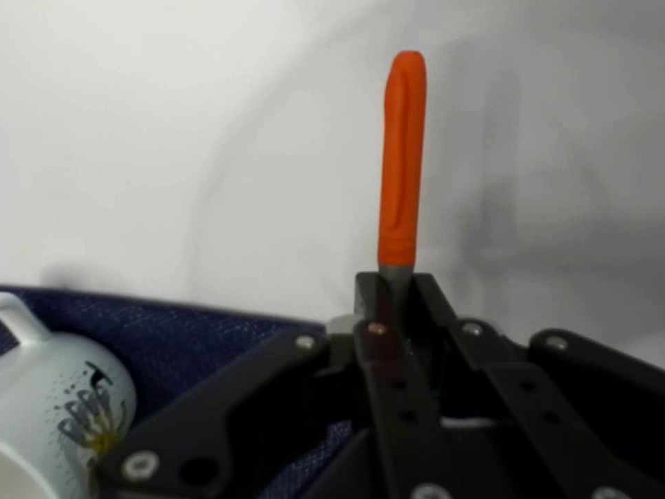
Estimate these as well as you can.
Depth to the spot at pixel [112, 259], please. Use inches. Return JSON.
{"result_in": 10.0}
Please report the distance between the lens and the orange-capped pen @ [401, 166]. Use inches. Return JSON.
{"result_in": 6.0}
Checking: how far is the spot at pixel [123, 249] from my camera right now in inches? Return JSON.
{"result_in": 9.9}
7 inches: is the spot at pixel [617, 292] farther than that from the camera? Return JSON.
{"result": true}
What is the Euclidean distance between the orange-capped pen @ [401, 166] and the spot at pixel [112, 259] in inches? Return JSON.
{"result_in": 6.7}
